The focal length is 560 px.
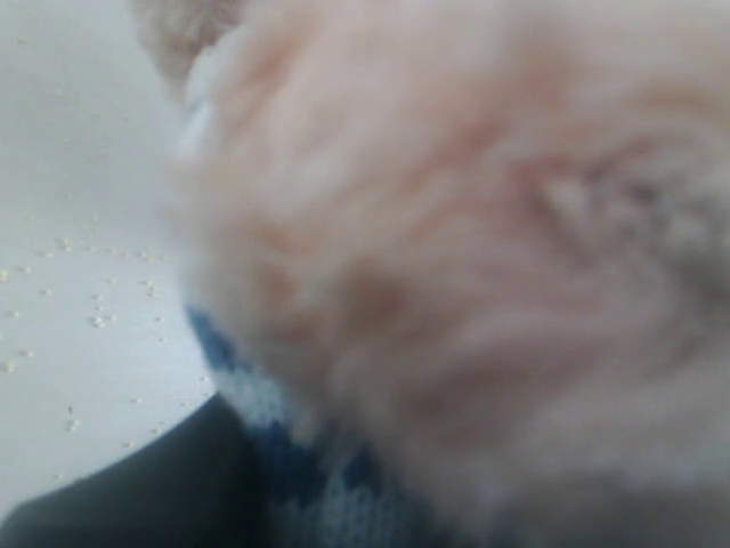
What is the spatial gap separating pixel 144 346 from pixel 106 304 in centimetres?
2.2

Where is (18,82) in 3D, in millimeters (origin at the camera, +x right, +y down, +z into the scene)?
(-115, -55, 189)

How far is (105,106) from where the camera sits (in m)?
0.215

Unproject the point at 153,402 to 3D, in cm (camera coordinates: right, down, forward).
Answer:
(-7.9, 5.8, 21.4)

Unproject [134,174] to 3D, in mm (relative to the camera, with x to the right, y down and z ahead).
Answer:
(-90, -29, 221)

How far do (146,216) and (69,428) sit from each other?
0.081 m

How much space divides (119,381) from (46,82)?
108 millimetres

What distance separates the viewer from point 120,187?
8.47 inches

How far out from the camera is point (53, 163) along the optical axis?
0.640 feet

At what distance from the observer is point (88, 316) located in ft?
0.648

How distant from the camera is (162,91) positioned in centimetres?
23.8

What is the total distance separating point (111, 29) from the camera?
22.2 cm

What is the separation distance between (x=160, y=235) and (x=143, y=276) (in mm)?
19

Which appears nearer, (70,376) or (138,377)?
(70,376)

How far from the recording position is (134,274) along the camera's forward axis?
0.706ft

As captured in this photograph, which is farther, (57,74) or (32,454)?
(57,74)

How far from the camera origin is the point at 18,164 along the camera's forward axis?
0.185 metres

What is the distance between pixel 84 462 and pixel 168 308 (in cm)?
6.2

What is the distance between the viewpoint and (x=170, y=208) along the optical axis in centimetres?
23.2

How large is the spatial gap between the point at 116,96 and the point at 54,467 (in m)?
0.134

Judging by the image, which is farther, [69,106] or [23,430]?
[69,106]
